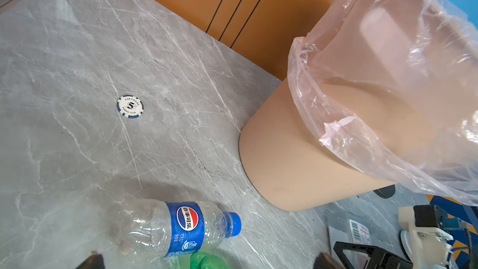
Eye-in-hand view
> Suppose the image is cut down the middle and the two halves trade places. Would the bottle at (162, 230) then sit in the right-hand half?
Yes.
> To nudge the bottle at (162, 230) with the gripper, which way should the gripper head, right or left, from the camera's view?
Left.
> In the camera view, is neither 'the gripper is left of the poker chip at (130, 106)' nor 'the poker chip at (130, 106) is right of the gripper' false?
No.
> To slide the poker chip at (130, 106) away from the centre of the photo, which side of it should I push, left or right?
Right.
